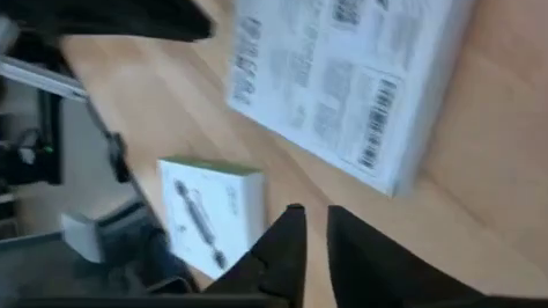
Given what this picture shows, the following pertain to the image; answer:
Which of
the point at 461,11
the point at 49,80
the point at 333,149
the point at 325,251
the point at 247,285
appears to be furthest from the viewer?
the point at 49,80

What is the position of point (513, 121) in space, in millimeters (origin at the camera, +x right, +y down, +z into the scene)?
(80, -11, 123)

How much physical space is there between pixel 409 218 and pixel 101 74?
39.1 cm

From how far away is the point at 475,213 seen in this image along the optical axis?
13.8 cm

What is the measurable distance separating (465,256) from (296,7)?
12.6 cm

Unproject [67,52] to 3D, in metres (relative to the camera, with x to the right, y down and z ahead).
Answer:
(-0.285, -0.140, 0.519)

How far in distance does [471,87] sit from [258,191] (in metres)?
0.136

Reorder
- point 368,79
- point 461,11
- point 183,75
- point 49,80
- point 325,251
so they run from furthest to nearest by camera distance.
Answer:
1. point 49,80
2. point 183,75
3. point 325,251
4. point 368,79
5. point 461,11

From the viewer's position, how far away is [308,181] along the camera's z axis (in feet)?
0.666

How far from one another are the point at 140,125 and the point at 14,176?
419 millimetres

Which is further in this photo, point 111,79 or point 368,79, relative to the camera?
point 111,79

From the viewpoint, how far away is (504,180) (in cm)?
12.9

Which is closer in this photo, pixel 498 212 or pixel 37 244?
pixel 498 212

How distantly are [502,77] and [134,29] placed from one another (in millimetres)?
164

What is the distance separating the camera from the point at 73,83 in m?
0.496

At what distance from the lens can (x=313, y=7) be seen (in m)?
0.161

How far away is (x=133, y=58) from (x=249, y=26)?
0.198m

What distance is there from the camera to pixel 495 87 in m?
0.126

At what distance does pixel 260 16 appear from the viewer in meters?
0.186

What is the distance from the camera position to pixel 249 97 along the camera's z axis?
8.05 inches

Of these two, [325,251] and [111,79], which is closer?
[325,251]

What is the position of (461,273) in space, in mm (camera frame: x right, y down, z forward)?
(74, 47, 146)

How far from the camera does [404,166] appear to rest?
5.66 inches
